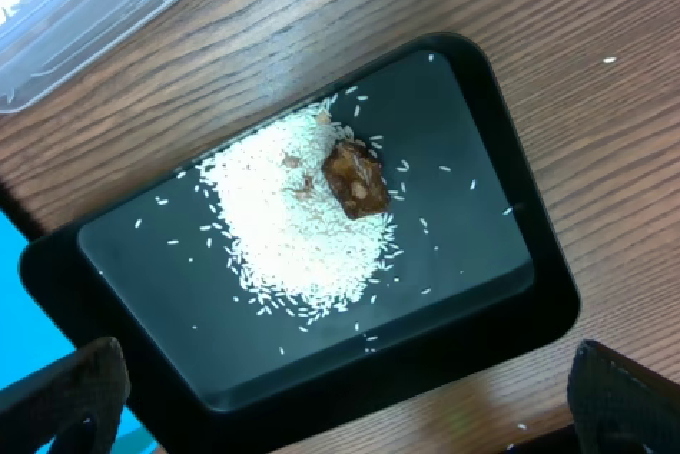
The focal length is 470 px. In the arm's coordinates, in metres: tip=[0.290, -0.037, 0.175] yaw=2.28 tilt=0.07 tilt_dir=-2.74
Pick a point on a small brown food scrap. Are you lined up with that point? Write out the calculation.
Small brown food scrap: pixel (351, 168)
Where the gripper would land: (340, 150)
Error right in the picture ~ 0.006 m
Error up in the picture ~ -0.009 m
Picture right, in the arm's axes = (cos(yaw), sin(yaw)) = (cos(2.28), sin(2.28)) = (-0.651, 0.759)
Picture up, in the arm's axes = (-sin(yaw), cos(yaw)) = (-0.759, -0.651)
Move = error right * picture right + error up * picture up = 0.006 * (-0.651, 0.759) + (-0.009) * (-0.759, -0.651) = (0.003, 0.010) m
New position = tip + move = (0.290, -0.037) + (0.003, 0.010) = (0.293, -0.027) m
Distance to move = sqrt(0.003**2 + 0.010**2) = 0.010 m
Lined up (within 0.02 m)? 0.010 < 0.02, so yes
